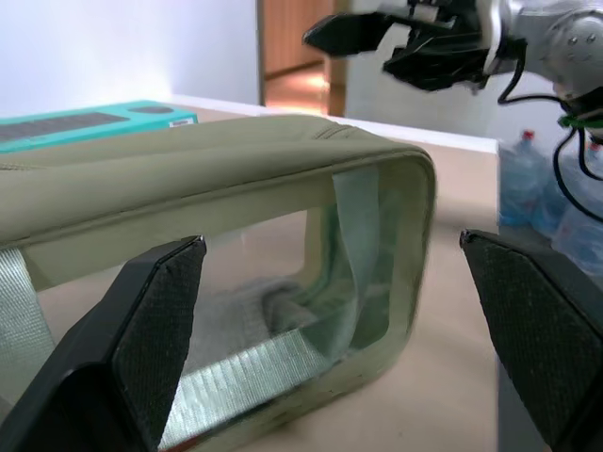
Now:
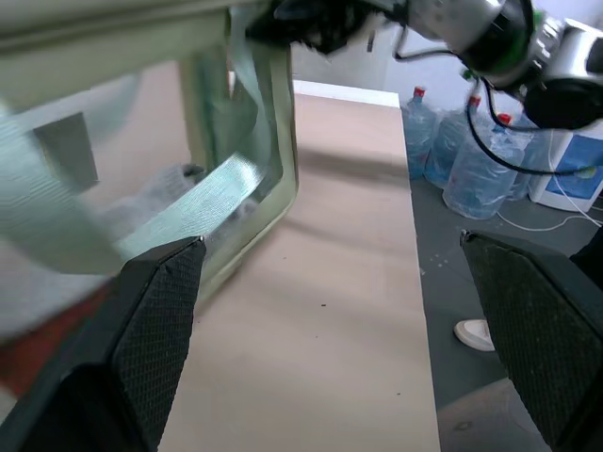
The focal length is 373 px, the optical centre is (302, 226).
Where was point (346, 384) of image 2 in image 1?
[420, 399]
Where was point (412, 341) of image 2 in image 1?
[486, 373]
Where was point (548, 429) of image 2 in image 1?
on the gripper
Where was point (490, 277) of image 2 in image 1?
on the gripper
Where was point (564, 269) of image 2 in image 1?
on the gripper
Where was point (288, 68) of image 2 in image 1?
moved
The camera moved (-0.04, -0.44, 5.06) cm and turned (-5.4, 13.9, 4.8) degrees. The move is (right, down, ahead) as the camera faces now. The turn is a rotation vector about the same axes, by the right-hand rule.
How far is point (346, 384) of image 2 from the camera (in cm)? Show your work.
In image 1: (420, 399)
Lens distortion: small
Corrected for the turn = (420, 399) rotated by (5.4, -13.9, -4.8) degrees = (335, 345)
Parallax in y = 345 - 384 = -39 px
Pixels from centre = 345 - 226 = 119 px
Depth = (focal length · move down - pixels from centre · move ahead) / parallax = (373 · (-0.44) - 119 · 5.06) / (-39) = (-164.12 - 602.14) / (-39) = -766.26 / (-39) = 19.6 cm
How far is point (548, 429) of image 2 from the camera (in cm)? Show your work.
In image 1: it moves with the camera, so can't triangulate
Estimated depth ≈ 6.6 cm
